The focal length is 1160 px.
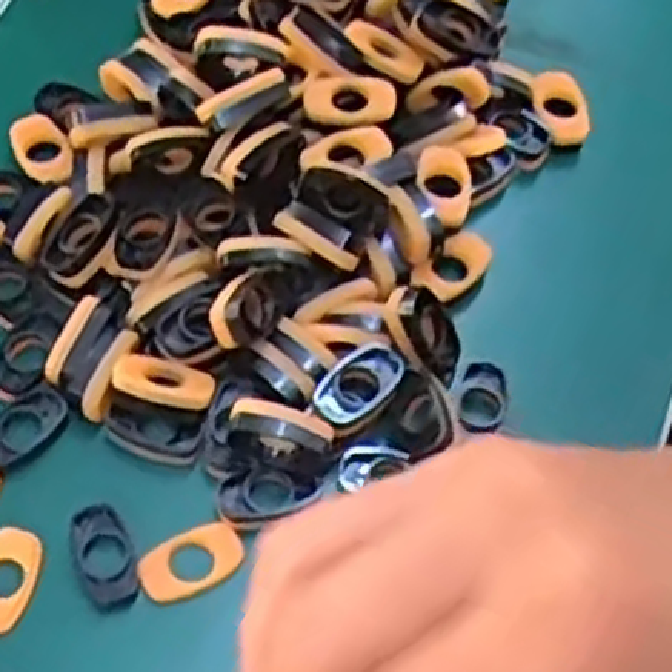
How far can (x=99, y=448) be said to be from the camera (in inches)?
14.72

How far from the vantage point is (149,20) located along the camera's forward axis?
459 millimetres

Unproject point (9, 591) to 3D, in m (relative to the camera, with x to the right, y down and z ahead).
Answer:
(-0.100, 0.078, 0.345)

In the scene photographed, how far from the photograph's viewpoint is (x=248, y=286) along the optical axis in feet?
1.260

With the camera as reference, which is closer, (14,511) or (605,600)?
(605,600)

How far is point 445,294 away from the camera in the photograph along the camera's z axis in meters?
0.410

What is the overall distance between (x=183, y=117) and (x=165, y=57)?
0.097 ft

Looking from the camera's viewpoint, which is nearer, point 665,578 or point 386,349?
point 665,578

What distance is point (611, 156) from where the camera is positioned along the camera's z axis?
24.92 inches

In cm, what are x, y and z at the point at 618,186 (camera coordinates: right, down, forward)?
(15.1, -7.9, 64.4)

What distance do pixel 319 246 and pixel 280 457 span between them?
0.238ft

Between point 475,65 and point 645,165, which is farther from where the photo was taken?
point 645,165

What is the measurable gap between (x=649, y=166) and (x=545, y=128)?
0.194 m

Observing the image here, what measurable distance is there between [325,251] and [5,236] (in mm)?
114

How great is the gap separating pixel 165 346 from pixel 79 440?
42 mm

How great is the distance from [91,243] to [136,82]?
0.245ft

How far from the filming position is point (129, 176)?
414 mm

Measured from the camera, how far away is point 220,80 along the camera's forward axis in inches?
16.43

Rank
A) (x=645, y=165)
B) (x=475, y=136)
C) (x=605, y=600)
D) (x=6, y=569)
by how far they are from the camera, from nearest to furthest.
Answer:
(x=605, y=600)
(x=6, y=569)
(x=475, y=136)
(x=645, y=165)

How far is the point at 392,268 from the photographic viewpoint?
402 millimetres

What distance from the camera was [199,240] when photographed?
1.323ft

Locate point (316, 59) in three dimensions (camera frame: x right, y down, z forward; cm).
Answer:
(-0.8, -10.0, 42.8)

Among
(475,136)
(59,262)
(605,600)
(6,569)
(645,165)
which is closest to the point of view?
(605,600)
